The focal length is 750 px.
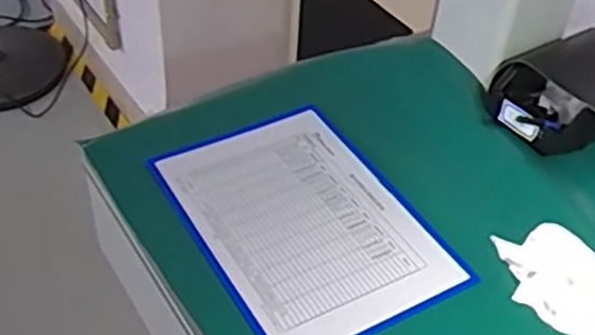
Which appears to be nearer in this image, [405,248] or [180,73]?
[405,248]

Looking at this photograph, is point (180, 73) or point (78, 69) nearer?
point (180, 73)

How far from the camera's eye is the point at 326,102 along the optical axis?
3.002ft

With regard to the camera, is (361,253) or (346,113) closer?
(361,253)

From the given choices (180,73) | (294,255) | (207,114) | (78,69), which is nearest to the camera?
(294,255)

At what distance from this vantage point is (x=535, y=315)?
70.4 centimetres

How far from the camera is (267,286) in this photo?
27.78 inches

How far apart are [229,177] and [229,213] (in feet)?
0.18

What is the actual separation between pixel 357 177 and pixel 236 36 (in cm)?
85.6

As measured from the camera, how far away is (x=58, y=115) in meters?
1.98

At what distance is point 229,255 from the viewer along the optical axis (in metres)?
0.73

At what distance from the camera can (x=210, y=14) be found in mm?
1584

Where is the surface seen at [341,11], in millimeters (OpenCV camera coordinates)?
(96, -345, 1659)

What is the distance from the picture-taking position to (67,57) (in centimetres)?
201.2

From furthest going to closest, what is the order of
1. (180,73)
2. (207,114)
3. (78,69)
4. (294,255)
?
(78,69)
(180,73)
(207,114)
(294,255)

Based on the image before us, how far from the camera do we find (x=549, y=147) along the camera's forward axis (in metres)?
0.86

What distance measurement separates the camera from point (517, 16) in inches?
33.76

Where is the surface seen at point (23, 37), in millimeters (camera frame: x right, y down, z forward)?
(-778, -369, 2111)

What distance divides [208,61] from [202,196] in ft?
2.88

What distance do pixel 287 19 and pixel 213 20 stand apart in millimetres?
164

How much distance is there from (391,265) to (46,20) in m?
1.75

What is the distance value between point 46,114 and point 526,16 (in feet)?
4.73

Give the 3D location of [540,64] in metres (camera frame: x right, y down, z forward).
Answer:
(0.282, -0.120, 0.880)
